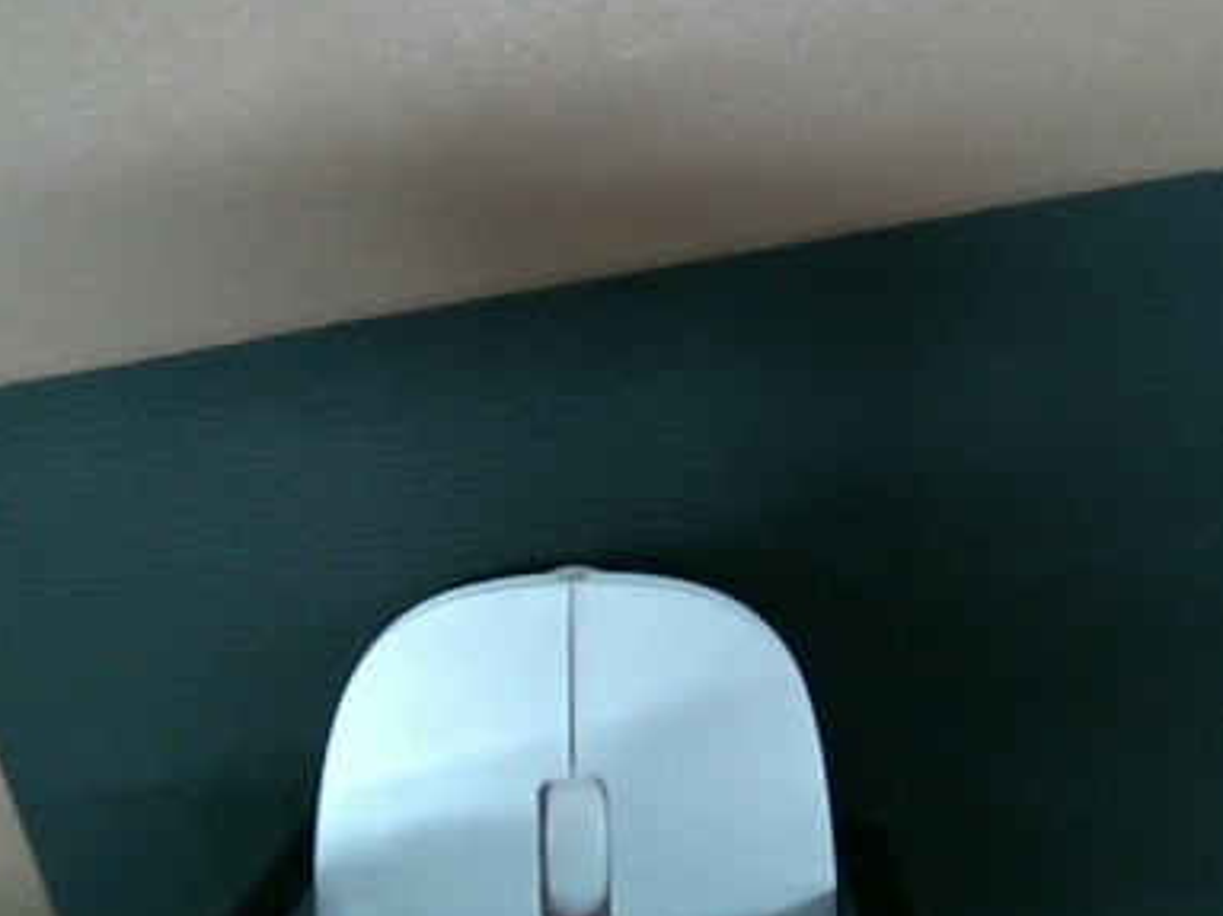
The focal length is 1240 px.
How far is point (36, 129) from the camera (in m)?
0.131
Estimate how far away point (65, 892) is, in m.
0.156
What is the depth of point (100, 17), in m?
0.128
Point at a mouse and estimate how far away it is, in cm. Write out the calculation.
Position in the image: (576, 844)
Edge pixels: (314, 864), (835, 864)
Apparent span = 835 - 314 = 521 px
Physical span ≈ 5.7 cm
Depth = focal length × physical span / apparent span = 1240 × 5.7 / 521 = 13.6 cm
